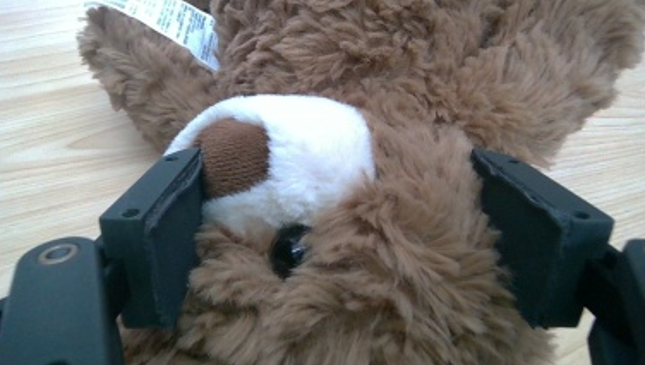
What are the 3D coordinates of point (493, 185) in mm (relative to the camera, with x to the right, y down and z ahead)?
(41, 1, 91)

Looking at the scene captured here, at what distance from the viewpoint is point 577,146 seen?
0.228 meters

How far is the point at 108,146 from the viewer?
0.197 meters

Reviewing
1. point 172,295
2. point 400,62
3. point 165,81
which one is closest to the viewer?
point 172,295

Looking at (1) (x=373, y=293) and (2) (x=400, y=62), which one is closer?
(1) (x=373, y=293)

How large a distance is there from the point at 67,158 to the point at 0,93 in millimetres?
65

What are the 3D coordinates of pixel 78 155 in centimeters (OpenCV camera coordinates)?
(-12.9, -1.5, 19.3)

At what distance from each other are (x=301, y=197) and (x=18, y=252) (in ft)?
0.514

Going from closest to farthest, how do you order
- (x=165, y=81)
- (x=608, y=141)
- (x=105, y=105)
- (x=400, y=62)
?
1. (x=400, y=62)
2. (x=165, y=81)
3. (x=105, y=105)
4. (x=608, y=141)

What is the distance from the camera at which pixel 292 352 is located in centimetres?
7.9

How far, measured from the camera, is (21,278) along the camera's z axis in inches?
2.35

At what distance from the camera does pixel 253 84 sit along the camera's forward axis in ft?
0.431

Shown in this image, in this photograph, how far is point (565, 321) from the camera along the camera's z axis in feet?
0.250

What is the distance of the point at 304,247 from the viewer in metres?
0.089

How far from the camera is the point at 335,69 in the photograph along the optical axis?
0.118 metres

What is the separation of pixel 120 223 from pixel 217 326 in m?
0.032

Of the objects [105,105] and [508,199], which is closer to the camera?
[508,199]

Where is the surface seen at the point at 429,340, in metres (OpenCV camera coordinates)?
(0.023, 0.034, 0.080)

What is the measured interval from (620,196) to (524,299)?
0.604 ft

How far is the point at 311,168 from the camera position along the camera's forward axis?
9.2 cm

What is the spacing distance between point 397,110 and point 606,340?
7.0 centimetres

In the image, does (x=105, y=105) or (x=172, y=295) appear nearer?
(x=172, y=295)

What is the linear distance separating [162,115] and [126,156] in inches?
2.13
